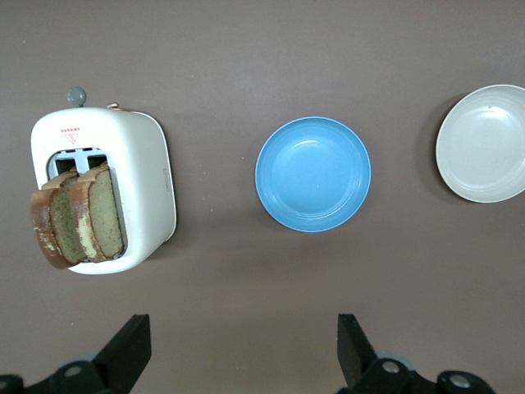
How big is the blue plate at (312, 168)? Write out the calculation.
True size ≈ 20.0 cm
Opposite edges: (312, 116), (312, 231)
Apparent size = 231 - 116 = 115 px
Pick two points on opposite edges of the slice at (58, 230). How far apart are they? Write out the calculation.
True size ≈ 10.6 cm
Opposite edges: (53, 178), (62, 268)
Apparent size = √((62 - 53)² + (268 - 178)²) = 90 px
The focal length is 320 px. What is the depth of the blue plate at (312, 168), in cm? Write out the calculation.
Distance = focal length × true size / apparent size = 320 × 20.0 / 115 = 55.7 cm
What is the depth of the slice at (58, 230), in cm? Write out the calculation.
Distance = focal length × true size / apparent size = 320 × 10.6 / 90 = 37.7 cm
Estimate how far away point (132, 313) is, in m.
0.62
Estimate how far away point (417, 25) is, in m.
0.52
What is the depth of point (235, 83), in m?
0.54
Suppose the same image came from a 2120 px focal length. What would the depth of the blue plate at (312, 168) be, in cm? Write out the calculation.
Distance = focal length × true size / apparent size = 2120 × 20.0 / 115 = 368.7 cm
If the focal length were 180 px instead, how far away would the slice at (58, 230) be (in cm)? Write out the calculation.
Distance = focal length × true size / apparent size = 180 × 10.6 / 90 = 21.2 cm
